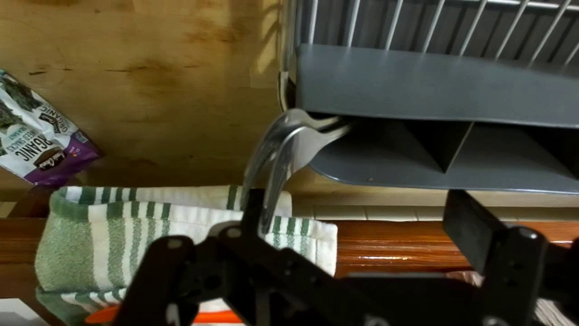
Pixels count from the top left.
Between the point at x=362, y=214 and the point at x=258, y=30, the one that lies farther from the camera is the point at x=362, y=214.
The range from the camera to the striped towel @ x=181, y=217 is 26 cm.
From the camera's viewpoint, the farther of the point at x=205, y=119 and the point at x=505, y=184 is the point at x=205, y=119.
